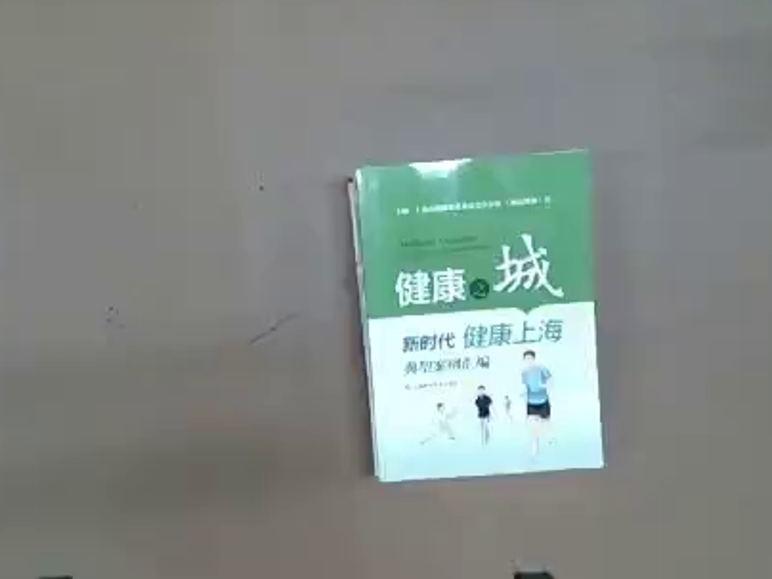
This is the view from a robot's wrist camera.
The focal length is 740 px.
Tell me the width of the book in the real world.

around 17.5 cm

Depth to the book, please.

around 55.4 cm

